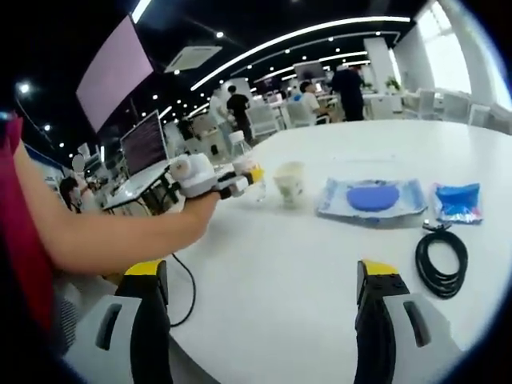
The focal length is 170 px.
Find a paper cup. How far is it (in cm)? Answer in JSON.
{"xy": [289, 178], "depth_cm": 31.9}
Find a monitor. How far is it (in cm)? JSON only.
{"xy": [145, 148], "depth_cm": 62.9}
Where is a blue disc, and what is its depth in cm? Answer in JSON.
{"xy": [369, 199], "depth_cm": 26.5}
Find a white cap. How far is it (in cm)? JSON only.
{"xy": [237, 136], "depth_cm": 36.6}
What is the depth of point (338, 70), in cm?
187.4
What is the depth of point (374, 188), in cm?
28.6
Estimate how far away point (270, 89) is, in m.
3.093
